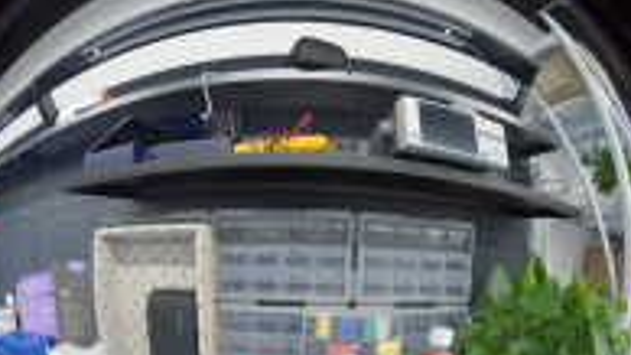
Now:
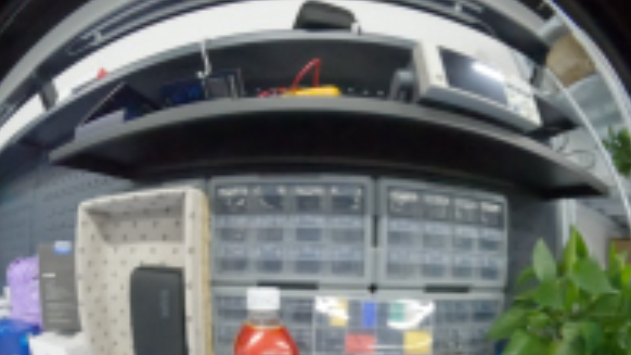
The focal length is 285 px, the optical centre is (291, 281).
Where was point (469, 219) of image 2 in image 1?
[438, 245]
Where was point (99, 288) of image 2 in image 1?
[114, 305]
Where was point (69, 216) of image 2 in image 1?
[73, 231]
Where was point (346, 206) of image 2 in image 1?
[330, 237]
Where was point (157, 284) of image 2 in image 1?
[173, 306]
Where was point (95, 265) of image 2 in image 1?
[111, 285]
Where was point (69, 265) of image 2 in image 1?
[85, 284]
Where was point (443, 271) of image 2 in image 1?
[413, 290]
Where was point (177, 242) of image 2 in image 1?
[185, 266]
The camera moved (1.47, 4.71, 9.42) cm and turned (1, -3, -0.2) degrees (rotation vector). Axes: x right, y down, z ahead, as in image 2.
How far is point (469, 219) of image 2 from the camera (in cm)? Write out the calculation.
Same point in image 1: (438, 245)
Lens distortion: too large to triangulate
Depth by eye ≈ 43.3 cm
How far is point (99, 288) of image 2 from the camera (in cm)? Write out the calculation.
Same point in image 1: (114, 305)
Lens distortion: too large to triangulate
Depth by eye ≈ 46.8 cm
